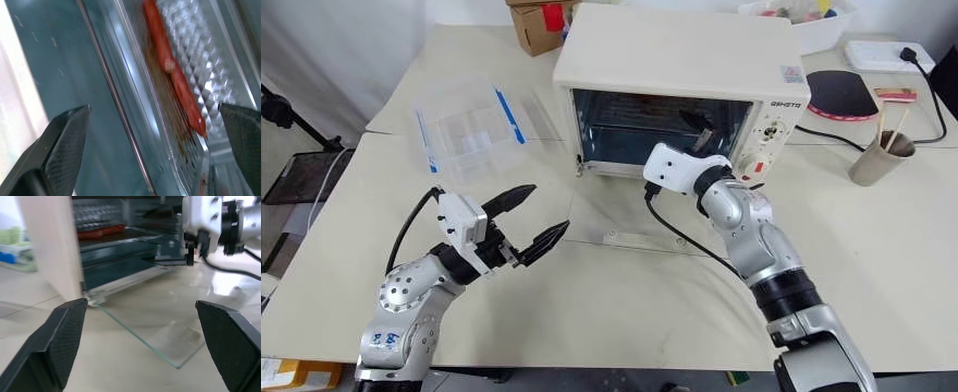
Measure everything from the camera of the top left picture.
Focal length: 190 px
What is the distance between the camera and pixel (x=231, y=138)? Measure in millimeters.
90 millimeters
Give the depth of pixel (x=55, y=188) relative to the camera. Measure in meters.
0.064 meters
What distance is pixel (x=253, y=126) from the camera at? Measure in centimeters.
7.2 centimeters
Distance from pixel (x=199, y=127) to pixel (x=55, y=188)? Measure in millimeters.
236 millimeters
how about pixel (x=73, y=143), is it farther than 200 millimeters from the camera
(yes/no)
No
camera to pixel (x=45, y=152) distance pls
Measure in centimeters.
6.2 centimeters
